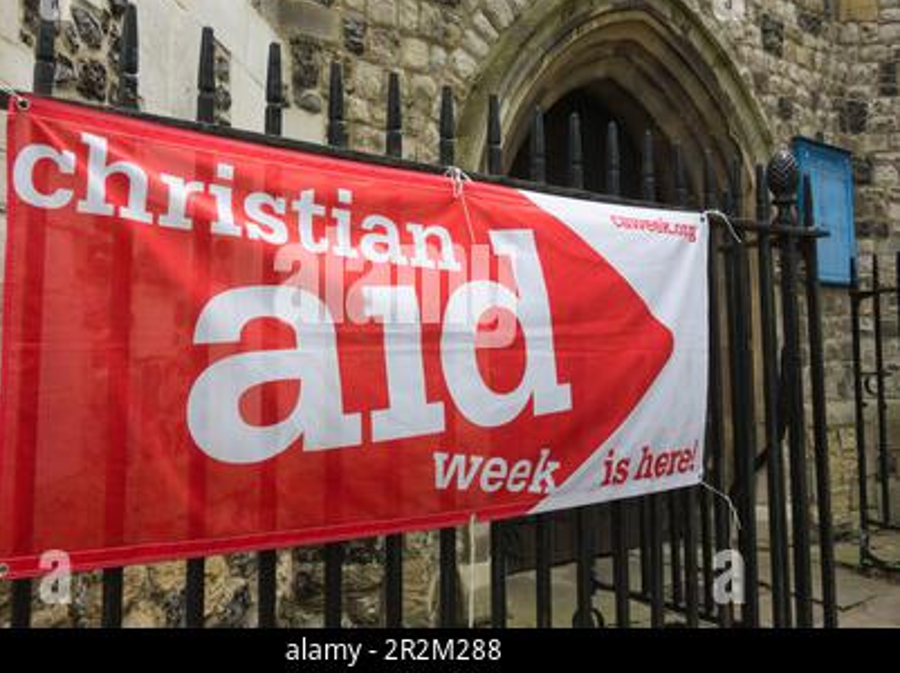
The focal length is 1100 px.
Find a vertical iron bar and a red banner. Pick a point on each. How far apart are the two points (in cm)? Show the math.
Vertical iron bar: pixel (124, 102), depth ~ 195.0 cm
Red banner: pixel (317, 348), depth ~ 202.8 cm
Gap across the image ~ 55.5 cm
Depth gap = 202.8 - 195.0 = 7.8 cm
Total distance = sqrt(gap across the image**2 + depth gap**2) = sqrt(55.5**2 + 7.8**2) = 56.0 cm
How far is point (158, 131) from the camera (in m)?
1.940
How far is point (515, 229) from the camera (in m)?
2.292
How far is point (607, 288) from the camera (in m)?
2.444
